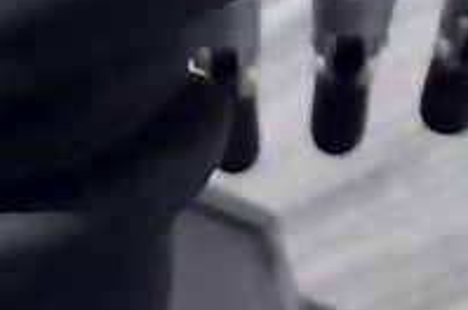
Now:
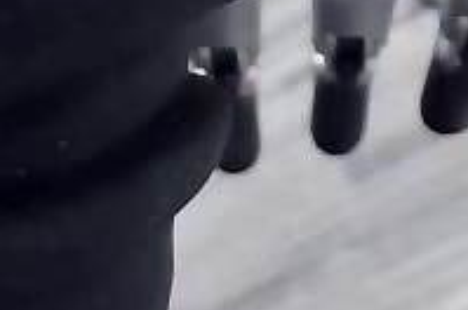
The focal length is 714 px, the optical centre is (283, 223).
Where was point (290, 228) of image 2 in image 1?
[389, 119]
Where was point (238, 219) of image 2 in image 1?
hidden
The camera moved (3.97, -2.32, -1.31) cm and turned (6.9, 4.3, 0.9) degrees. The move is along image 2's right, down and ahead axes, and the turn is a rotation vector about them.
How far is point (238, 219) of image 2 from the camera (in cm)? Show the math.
Same point in image 1: hidden, so can't triangulate
Depth by eye ≈ 71.7 cm
